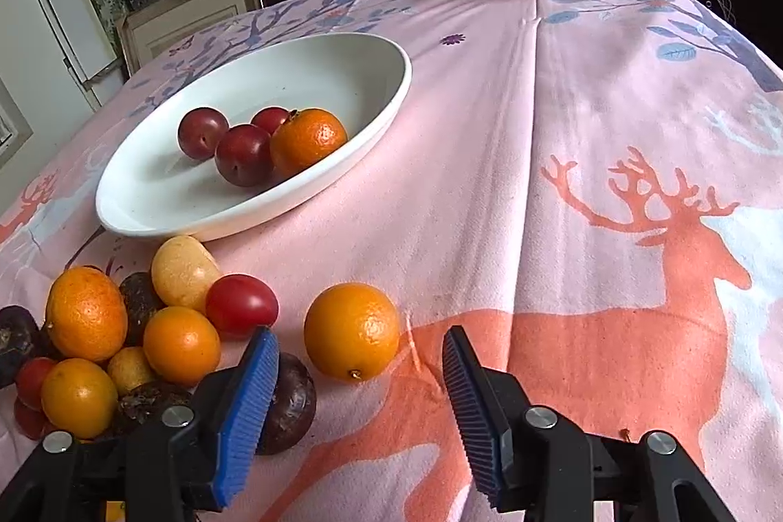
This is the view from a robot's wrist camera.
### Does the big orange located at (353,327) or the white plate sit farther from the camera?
It's the white plate.

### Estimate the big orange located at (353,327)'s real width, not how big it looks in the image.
Close to 3.5cm.

